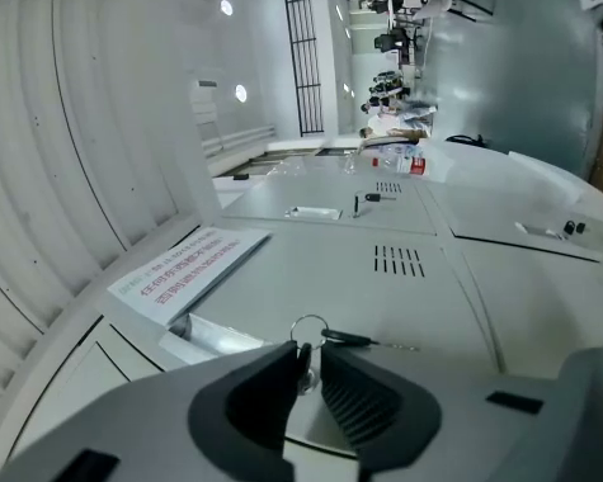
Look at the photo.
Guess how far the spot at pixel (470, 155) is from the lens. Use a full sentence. The z-distance from the camera to the spot at pixel (470, 155) is 543 mm.
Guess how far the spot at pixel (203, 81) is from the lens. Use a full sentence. The z-distance from the camera to the spot at pixel (203, 81) is 3397 mm.
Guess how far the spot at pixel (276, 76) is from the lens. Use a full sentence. The z-distance from the camera to the spot at pixel (276, 76) is 4916 mm.
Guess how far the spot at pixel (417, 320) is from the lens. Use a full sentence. The z-distance from the camera to the spot at pixel (417, 320) is 164 mm.
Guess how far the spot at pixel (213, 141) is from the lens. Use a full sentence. The z-distance from the camera to the spot at pixel (213, 141) is 4040 mm.
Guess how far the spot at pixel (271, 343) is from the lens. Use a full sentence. The z-distance from the camera to the spot at pixel (271, 343) is 168 mm.
